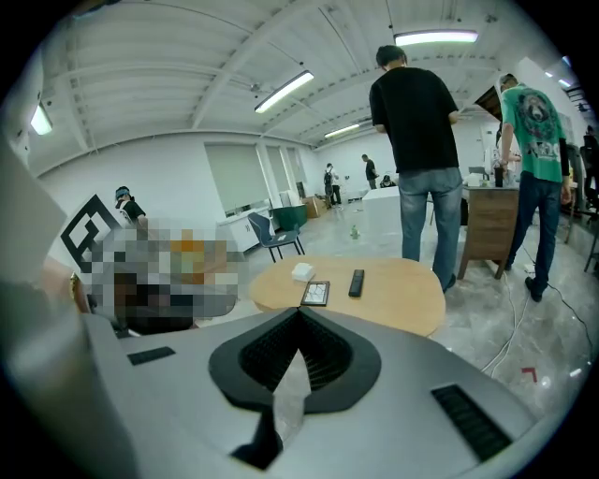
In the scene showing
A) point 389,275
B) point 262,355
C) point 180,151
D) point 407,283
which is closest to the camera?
point 262,355

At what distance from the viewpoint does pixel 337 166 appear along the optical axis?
5.233 m

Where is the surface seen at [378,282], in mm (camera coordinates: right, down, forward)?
(360, 195, 566)

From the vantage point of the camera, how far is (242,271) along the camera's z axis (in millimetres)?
2032

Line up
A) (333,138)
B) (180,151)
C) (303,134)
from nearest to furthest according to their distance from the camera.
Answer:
(180,151) < (303,134) < (333,138)

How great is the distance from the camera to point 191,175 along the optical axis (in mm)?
2125

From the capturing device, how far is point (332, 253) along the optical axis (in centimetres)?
195.9

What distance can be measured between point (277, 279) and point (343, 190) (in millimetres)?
5495

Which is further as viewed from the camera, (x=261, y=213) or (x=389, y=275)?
(x=261, y=213)

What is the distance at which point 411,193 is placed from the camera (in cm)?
72.3

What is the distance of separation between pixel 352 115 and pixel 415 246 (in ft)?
14.731

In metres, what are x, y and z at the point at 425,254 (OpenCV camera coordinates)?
(1.391, 0.171, 1.229)

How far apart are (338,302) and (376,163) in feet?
18.164

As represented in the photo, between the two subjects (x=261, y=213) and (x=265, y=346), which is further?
(x=261, y=213)

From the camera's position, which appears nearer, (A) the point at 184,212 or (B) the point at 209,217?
(A) the point at 184,212

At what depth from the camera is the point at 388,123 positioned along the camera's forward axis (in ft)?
2.022

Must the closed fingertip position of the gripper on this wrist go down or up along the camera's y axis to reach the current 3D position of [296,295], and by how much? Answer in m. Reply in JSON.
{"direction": "down", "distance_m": 0.221}

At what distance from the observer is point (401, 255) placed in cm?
139.2

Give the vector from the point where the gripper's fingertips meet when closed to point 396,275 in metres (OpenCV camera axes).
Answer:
(0.459, 0.118, 0.456)

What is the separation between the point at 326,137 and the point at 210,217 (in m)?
5.152

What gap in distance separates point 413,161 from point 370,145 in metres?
5.124

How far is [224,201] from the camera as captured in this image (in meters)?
2.785

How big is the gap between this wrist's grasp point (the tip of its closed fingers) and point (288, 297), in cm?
58.6

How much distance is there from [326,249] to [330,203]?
3409 mm

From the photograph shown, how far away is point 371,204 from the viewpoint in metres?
1.968

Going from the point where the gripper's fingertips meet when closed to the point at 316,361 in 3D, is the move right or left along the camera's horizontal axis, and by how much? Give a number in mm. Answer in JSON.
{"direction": "right", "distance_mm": 20}

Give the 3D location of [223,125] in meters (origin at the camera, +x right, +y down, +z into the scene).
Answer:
(-1.619, -2.443, 2.361)
